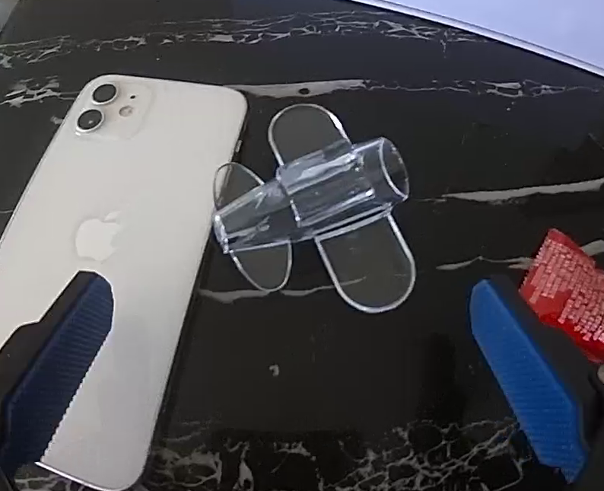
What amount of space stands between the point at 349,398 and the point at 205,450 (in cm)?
4.2

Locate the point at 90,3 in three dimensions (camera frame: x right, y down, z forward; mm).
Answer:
(-116, -125, 207)

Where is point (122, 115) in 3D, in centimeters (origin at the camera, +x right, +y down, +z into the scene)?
(-6.7, -4.6, 16.0)

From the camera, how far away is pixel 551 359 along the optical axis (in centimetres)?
8.1

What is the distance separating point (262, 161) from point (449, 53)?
0.343 feet

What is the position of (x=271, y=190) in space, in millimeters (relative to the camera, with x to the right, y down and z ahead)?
(-9, -16, 135)

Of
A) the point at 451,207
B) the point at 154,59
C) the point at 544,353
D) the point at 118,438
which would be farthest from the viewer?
the point at 154,59

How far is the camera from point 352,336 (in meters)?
0.136

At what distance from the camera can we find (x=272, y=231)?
0.136 meters

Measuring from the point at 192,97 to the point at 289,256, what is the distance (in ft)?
0.244

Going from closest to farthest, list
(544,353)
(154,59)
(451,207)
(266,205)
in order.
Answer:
(544,353) < (266,205) < (451,207) < (154,59)

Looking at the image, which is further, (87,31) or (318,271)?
(87,31)

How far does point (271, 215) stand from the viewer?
0.439ft

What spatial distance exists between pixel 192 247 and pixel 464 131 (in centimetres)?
11.2

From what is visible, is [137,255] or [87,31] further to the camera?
[87,31]

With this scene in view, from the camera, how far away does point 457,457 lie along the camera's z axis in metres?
0.120

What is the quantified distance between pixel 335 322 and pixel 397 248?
31mm

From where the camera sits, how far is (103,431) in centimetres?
11.3

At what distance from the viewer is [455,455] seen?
120mm

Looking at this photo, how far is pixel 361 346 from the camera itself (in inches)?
5.31

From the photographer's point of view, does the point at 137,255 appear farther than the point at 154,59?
No

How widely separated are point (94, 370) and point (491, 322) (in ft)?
0.343

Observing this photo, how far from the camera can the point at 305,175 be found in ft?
0.438
